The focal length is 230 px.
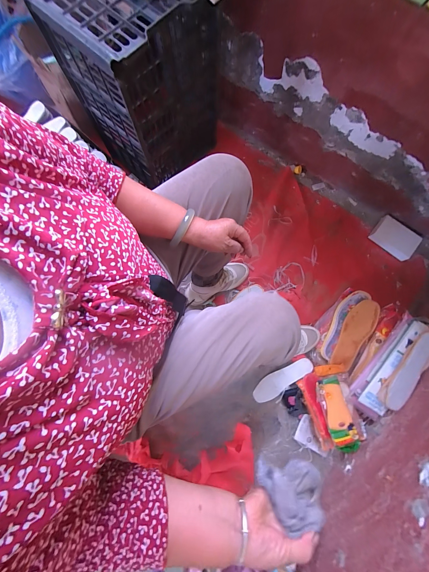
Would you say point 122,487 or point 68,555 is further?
point 122,487

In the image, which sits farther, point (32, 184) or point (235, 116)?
point (235, 116)

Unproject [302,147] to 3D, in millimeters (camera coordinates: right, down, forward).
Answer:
(335, -529, 855)

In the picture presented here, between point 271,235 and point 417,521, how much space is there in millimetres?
811

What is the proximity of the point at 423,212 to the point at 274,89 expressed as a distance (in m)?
0.662

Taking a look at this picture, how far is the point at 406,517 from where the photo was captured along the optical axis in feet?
1.672

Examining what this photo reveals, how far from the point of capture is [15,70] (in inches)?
33.83

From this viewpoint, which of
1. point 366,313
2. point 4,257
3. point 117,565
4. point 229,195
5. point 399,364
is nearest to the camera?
point 4,257

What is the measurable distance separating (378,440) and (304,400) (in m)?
0.207

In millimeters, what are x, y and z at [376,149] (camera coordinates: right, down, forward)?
(503, -430, 707)

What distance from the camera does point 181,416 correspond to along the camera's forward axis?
768mm

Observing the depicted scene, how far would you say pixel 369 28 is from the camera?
0.498 metres

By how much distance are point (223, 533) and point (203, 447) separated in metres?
0.484

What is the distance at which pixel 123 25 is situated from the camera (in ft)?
1.611

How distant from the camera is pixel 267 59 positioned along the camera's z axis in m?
0.682

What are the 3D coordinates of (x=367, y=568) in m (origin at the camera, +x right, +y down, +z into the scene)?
(0.333, 0.612, 0.518)

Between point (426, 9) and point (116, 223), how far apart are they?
2.380ft

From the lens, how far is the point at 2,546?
0.472 feet

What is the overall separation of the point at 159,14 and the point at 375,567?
128.8 centimetres

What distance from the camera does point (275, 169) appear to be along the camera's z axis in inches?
36.97

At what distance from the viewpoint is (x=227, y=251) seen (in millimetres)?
410

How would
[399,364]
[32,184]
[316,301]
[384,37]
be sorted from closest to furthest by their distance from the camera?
[32,184], [384,37], [399,364], [316,301]

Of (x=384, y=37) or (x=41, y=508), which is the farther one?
(x=384, y=37)
